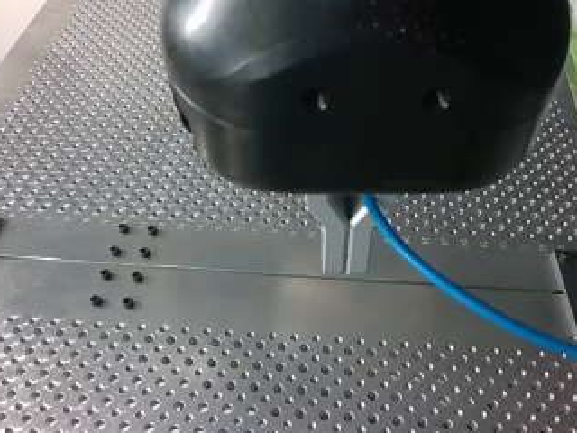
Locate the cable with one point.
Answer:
(478, 307)

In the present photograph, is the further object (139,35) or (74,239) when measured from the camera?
(139,35)

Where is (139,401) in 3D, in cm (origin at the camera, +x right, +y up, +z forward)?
(-12.3, -15.3, 45.4)

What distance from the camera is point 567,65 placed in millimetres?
784

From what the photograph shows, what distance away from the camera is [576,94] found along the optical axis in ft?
2.430

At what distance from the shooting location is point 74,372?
471 mm

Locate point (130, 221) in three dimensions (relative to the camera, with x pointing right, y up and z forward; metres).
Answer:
(-0.168, -0.005, 0.590)

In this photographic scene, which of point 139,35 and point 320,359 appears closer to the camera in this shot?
point 320,359

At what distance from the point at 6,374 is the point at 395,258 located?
0.370m

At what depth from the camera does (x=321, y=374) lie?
1.539 feet

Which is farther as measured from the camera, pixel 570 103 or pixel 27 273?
pixel 570 103

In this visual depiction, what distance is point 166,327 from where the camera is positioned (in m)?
0.504

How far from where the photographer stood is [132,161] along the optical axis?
2.143ft

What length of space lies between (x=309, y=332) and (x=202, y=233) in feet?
0.528

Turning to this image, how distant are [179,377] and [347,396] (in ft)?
0.471

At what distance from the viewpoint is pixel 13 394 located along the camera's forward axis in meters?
0.463

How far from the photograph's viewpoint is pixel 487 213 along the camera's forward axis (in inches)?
23.43

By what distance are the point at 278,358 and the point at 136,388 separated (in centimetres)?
12.2
